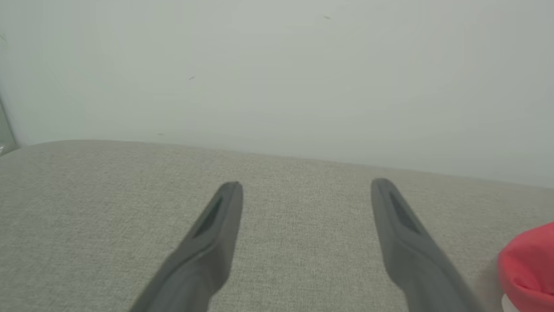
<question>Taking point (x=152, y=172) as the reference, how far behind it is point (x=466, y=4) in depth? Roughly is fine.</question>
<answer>About 8 cm.</answer>
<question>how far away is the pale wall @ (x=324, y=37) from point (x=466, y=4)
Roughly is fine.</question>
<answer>About 21 cm.</answer>
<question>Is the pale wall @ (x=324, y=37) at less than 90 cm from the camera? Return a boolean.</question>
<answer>True</answer>
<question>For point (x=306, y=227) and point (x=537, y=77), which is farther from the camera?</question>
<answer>Point (x=537, y=77).</answer>
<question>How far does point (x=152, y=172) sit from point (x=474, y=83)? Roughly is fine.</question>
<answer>About 49 cm.</answer>
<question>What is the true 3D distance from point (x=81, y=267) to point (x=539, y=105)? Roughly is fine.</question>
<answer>About 65 cm.</answer>
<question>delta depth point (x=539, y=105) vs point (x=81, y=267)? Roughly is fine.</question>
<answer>About 25 cm.</answer>
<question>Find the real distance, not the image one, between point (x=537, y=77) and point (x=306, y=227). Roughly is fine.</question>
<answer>About 48 cm.</answer>
